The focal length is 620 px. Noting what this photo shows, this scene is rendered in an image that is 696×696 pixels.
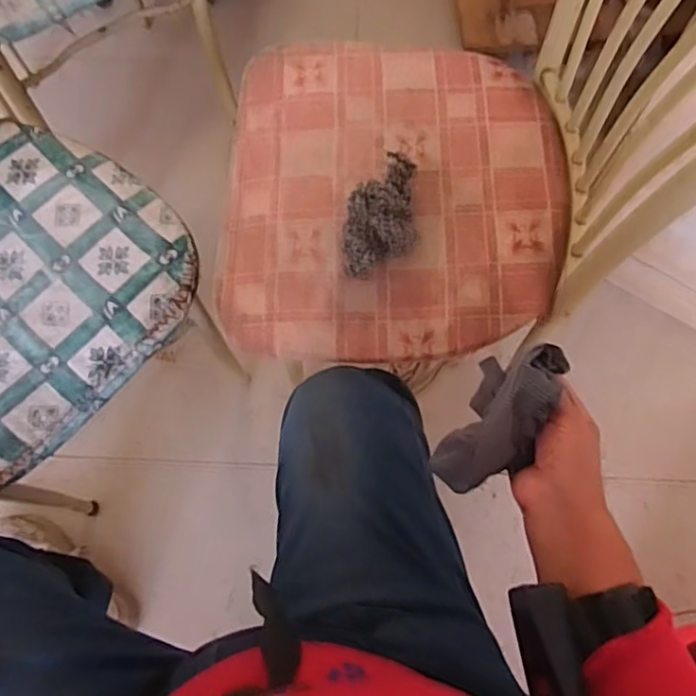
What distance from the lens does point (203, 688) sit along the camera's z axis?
1.343 feet

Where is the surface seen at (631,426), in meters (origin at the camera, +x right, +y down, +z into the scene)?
(0.495, 0.138, 1.085)

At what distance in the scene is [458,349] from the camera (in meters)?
0.622

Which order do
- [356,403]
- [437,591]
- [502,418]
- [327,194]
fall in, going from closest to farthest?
1. [502,418]
2. [437,591]
3. [356,403]
4. [327,194]

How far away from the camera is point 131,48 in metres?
1.299

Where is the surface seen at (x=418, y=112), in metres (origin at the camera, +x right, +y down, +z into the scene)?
(0.078, -0.261, 0.685)

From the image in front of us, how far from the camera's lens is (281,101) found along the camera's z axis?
0.700 meters

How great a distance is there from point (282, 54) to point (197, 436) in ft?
1.986

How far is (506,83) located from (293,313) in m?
0.367

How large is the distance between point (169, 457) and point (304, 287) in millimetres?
533

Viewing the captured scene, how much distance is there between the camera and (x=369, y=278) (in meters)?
0.626

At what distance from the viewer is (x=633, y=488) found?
99.0 centimetres

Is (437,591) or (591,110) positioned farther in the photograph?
(591,110)

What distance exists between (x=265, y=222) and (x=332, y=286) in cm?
10.2

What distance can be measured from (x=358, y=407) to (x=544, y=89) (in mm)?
430

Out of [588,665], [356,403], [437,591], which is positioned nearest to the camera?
[588,665]

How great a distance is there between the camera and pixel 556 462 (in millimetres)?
443

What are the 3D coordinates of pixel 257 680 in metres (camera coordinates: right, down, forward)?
(-0.059, 0.216, 0.402)

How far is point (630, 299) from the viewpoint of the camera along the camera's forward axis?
3.518 feet

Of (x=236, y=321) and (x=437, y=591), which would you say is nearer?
(x=437, y=591)

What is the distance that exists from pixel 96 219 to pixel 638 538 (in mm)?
904

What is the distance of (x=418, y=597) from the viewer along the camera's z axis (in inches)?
20.15
